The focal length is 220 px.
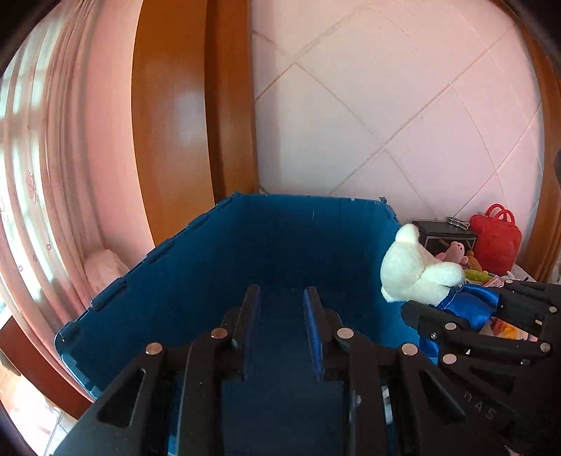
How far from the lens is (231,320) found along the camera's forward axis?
8.7 cm

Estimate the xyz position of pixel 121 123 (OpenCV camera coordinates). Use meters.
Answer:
(-0.501, -0.348, 0.482)

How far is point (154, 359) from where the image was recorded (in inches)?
2.31

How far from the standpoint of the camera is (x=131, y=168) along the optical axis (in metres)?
0.55

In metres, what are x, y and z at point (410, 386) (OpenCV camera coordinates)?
(0.040, 0.047, 0.045)

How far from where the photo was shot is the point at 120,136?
49.9 cm

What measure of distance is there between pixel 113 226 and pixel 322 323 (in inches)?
33.48

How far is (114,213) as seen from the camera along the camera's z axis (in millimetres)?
613

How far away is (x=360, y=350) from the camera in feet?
0.21

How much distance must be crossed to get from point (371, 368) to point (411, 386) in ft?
0.05

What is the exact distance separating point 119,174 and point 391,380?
797 millimetres

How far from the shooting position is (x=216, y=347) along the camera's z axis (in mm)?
67

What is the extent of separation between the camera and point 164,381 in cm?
5.4

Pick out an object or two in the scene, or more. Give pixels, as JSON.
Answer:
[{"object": "bear", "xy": [414, 266]}, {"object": "crate", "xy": [281, 239]}]
